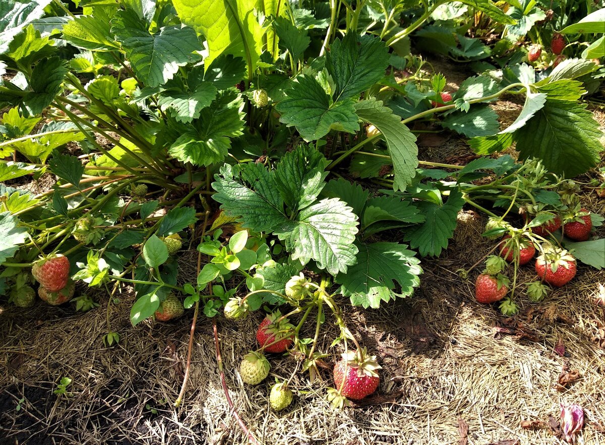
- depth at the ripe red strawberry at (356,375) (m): 0.374
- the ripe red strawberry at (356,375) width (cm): 3.3
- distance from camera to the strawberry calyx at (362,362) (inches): 14.8
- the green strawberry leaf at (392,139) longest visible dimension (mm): 71
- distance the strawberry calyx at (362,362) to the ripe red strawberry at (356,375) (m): 0.010
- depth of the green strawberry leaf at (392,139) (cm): 41.0
